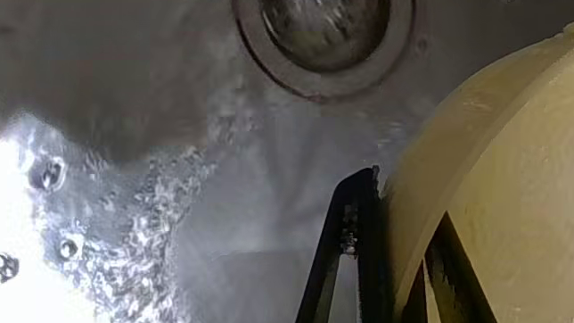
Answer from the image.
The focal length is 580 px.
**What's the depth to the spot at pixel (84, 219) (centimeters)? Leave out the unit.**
32.7

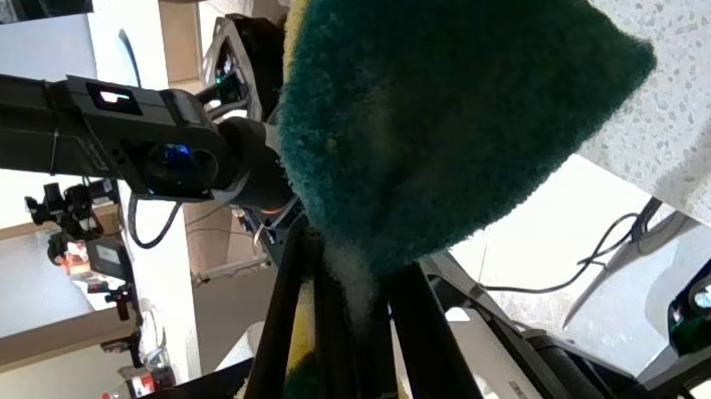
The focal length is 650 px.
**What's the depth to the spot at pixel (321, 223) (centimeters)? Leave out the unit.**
10.0

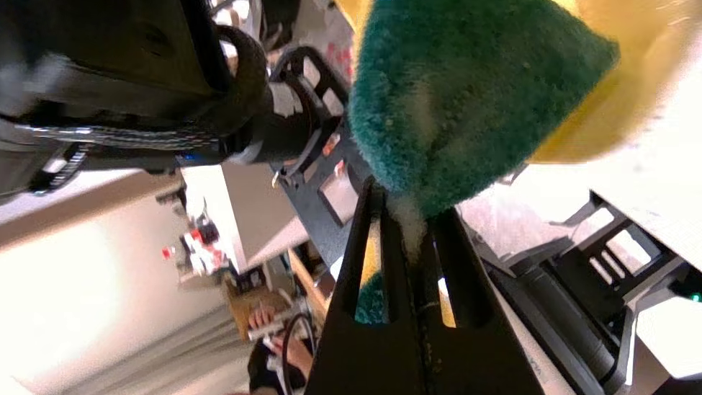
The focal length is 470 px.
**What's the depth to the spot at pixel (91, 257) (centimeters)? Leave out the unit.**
364.8

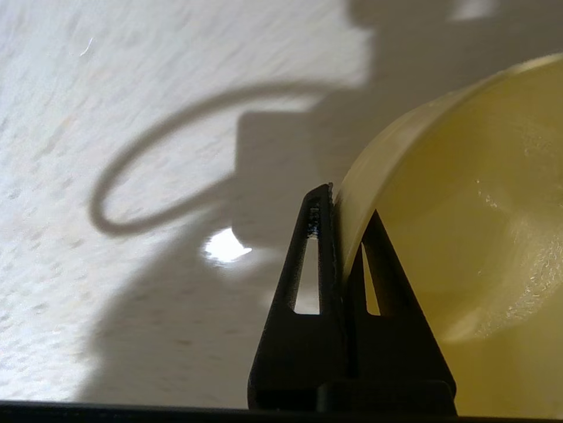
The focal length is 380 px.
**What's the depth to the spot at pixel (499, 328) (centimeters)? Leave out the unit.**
15.7

